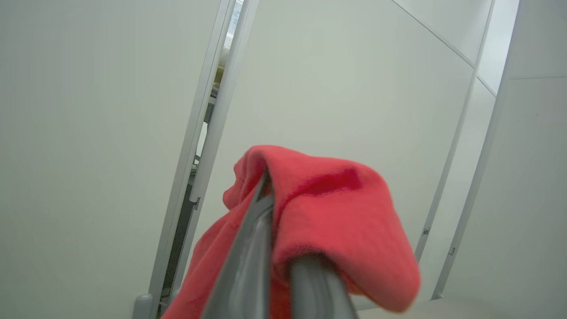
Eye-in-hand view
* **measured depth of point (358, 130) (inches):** 30.0
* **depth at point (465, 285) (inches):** 33.4
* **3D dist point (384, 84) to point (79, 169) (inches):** 35.3
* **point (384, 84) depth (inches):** 30.4
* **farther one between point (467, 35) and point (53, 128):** point (467, 35)
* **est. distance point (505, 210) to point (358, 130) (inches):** 25.9
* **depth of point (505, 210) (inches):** 30.9
